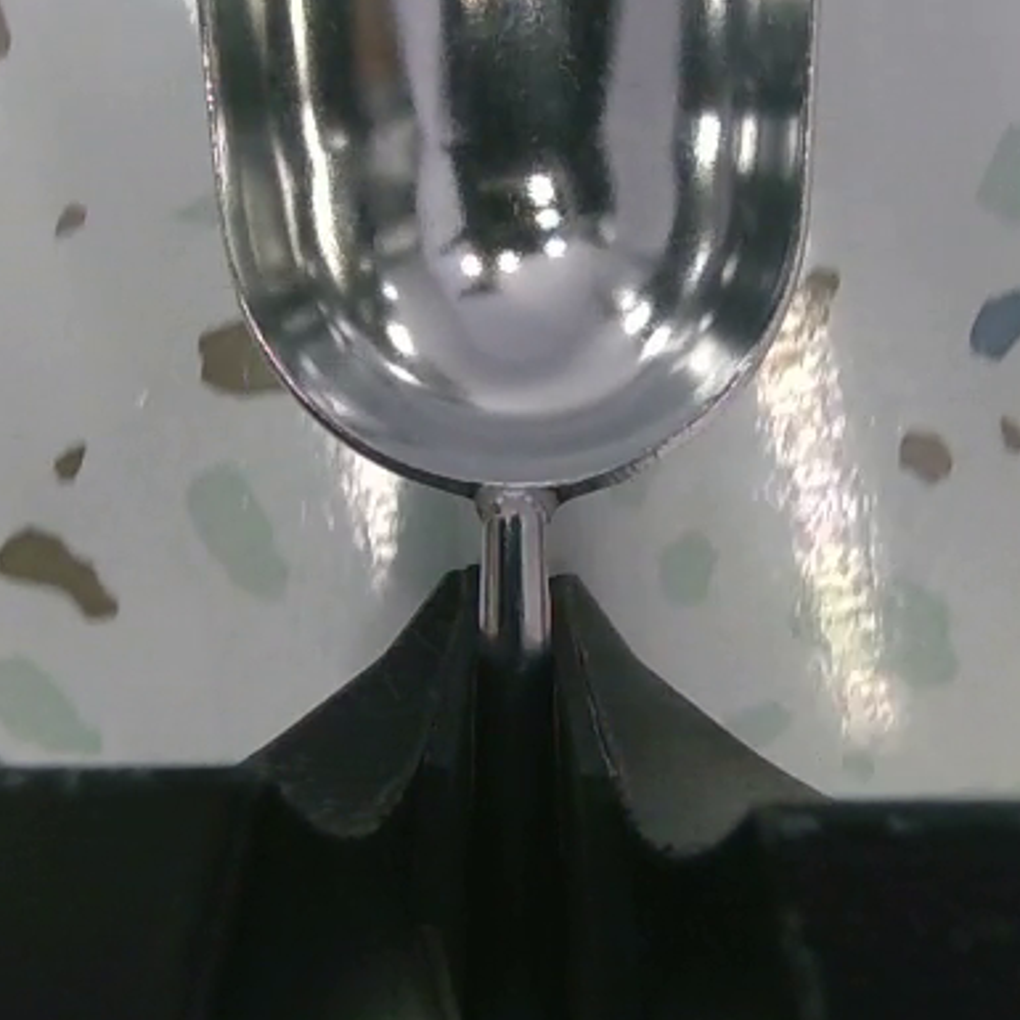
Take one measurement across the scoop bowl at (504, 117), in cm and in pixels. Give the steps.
Real size ≈ 6.4 cm
Edges: (215, 173), (806, 173)
Size in pixels = 806 - 215 = 591 px
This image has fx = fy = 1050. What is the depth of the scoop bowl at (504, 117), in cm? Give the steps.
Distance from the camera = focal length × real size / size in pixels = 1050 × 6.4 / 591 = 11.4 cm
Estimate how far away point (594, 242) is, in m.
0.116
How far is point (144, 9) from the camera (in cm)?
13.8
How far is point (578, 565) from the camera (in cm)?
15.2
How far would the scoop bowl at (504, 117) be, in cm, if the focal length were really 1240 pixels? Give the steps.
Distance from the camera = focal length × real size / size in pixels = 1240 × 6.4 / 591 = 13.4 cm
